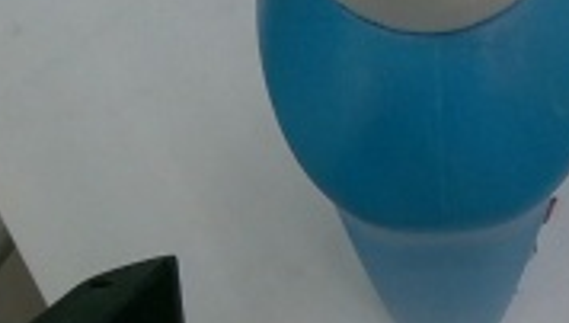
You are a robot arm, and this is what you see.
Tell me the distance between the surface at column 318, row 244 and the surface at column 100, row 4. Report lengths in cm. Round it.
roughly 14 cm
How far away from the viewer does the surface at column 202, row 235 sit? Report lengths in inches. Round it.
That's 11 in.
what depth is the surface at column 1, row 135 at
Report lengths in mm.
Roughly 305 mm from the viewpoint.
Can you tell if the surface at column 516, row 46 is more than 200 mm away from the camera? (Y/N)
N
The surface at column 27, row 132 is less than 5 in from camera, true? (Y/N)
N
